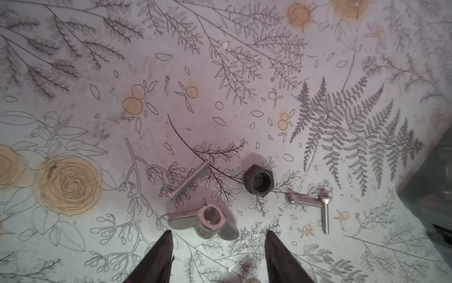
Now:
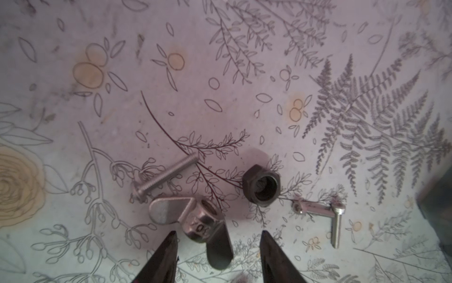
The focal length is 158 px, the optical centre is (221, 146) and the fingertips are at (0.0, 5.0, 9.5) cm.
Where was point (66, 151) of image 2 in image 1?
[116, 159]
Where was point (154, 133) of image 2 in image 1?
[177, 143]
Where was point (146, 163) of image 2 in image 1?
[171, 166]
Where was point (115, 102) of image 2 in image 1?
[150, 123]
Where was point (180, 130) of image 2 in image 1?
[196, 140]
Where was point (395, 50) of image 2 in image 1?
[360, 70]
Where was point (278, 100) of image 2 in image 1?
[268, 114]
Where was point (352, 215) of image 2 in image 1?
[339, 206]
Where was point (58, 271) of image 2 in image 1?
[107, 250]
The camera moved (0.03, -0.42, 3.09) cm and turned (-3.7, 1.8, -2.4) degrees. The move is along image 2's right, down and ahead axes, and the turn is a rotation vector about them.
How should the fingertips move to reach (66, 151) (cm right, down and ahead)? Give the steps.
Match in image 1: (116, 159)
Lens distortion: small
Corrected for the turn = (116, 159) rotated by (3.7, -1.8, 2.4) degrees = (109, 144)
Shift in x = 109 - 66 = 43 px
Pixels from centre = 109 - 221 = -112 px
Depth = (focal length · move right - pixels from centre · move ahead) / shift = (158 · 0.03 - (-112) · 3.09) / 43 = (4.74 - (-346.08)) / 43 = 350.82 / 43 = 8.2 cm
Right of the camera = (x - centre x) · depth / focal length = (66 - 221) · 8.2 / 158 = -8.0 cm
Down from the camera = (y - centre y) · depth / focal length = (151 - 146) · 8.2 / 158 = 0.3 cm
From the fingertips = (right, down, depth) - fingertips = (-8.0, 0.3, 8.2) - (0.0, 5.0, 9.5) = (-8.0, -4.7, -1.3) cm
Would the fingertips close on that exact spot? no
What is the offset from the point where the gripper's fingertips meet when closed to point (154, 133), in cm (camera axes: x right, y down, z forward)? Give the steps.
Match in image 1: (177, 143)
Lens distortion: small
Corrected for the turn = (177, 143) rotated by (3.7, -1.8, 2.4) degrees = (172, 131)
Shift in x = 172 - 154 = 18 px
Pixels from centre = 172 - 221 = -49 px
Depth = (focal length · move right - pixels from centre · move ahead) / shift = (158 · 0.03 - (-49) · 3.09) / 18 = (4.74 - (-151.41)) / 18 = 156.15 / 18 = 8.7 cm
Right of the camera = (x - centre x) · depth / focal length = (154 - 221) · 8.7 / 158 = -3.7 cm
Down from the camera = (y - centre y) · depth / focal length = (133 - 146) · 8.7 / 158 = -0.7 cm
From the fingertips = (right, down, depth) - fingertips = (-3.7, -0.7, 8.7) - (0.0, 5.0, 9.5) = (-3.7, -5.7, -0.8) cm
Would the fingertips close on that exact spot? no
